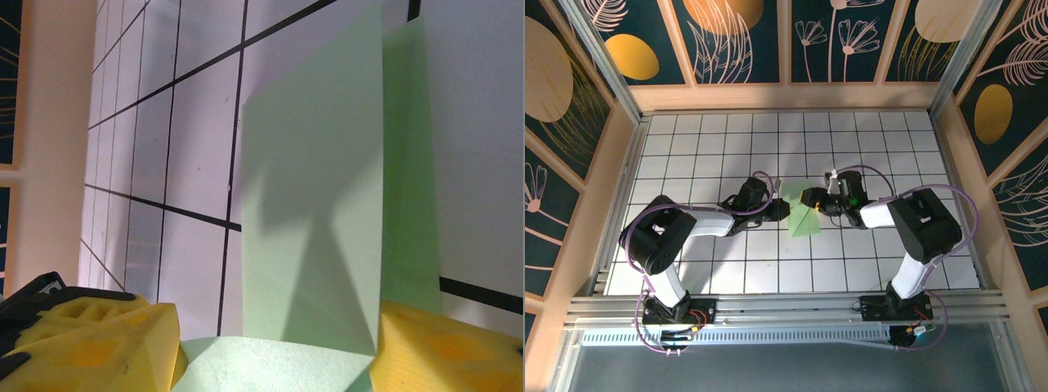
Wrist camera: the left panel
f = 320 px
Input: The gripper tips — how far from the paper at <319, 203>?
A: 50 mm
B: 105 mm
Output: A
